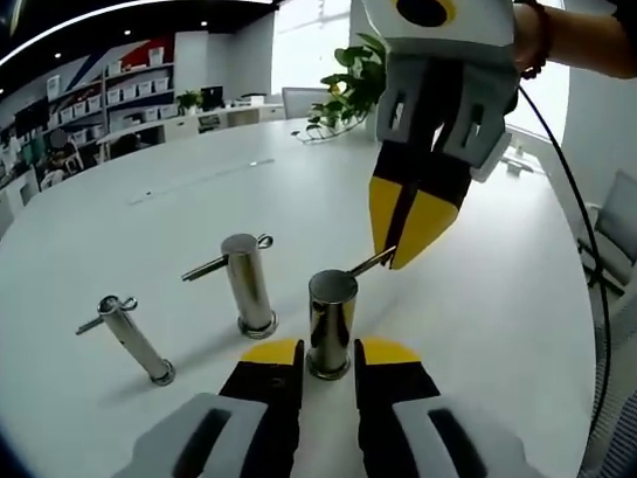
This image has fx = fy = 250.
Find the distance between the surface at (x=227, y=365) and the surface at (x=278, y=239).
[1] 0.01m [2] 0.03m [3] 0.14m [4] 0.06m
3
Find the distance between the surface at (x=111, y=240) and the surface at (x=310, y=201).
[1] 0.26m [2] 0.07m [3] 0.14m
1
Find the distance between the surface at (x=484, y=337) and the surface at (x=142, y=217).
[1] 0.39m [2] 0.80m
1
